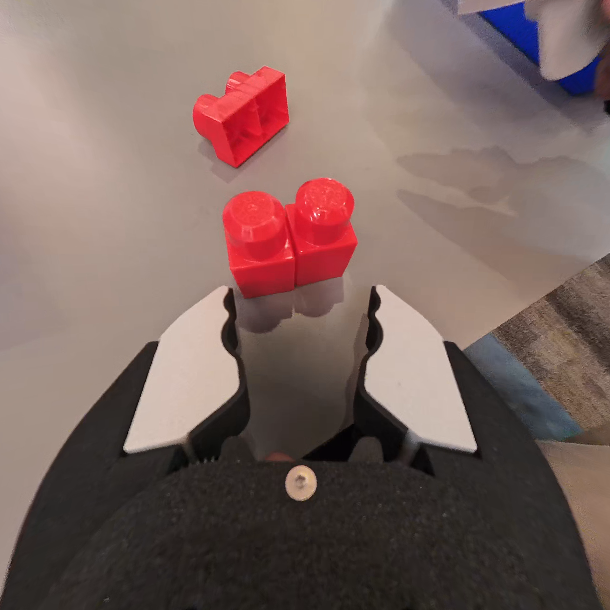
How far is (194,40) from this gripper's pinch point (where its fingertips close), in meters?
0.265

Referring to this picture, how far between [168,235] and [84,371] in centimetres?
9.1

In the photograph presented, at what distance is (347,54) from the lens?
238 millimetres

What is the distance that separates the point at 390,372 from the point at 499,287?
141 millimetres

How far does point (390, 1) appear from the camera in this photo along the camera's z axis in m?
0.272

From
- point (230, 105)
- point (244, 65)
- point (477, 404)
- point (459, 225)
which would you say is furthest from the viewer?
point (244, 65)

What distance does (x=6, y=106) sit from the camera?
0.192 meters

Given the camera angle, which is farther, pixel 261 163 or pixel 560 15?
pixel 261 163

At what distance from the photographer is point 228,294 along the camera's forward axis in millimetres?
116

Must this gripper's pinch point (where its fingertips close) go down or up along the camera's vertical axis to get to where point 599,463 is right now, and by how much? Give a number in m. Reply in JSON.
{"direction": "down", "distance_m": 0.117}

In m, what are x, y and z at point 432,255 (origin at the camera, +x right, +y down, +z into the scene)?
(0.087, -0.034, 0.174)

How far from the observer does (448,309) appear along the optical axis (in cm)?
16.2

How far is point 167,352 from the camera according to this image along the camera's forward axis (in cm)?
8.4

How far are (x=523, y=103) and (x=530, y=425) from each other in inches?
12.75

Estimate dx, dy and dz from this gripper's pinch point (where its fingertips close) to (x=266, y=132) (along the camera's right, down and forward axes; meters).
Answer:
(-0.028, -0.121, 0.051)

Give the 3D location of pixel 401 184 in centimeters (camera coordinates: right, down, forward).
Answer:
(7.2, -9.1, 19.2)

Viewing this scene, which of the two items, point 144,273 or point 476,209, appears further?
point 476,209

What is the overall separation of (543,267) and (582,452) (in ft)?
0.455

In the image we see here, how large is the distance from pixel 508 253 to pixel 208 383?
20.8 cm

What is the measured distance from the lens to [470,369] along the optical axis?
78 mm

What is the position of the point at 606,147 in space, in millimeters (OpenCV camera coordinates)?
(258, -135, 219)

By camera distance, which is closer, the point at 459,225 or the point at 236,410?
the point at 236,410

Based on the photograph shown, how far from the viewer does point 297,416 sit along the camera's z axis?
0.136 m

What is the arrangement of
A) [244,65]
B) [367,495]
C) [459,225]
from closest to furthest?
[367,495] < [459,225] < [244,65]

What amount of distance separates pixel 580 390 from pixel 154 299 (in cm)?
130.8

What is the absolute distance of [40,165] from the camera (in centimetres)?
17.7

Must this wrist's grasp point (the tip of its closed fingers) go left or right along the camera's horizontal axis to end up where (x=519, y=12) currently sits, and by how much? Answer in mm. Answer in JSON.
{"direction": "right", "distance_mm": 206}
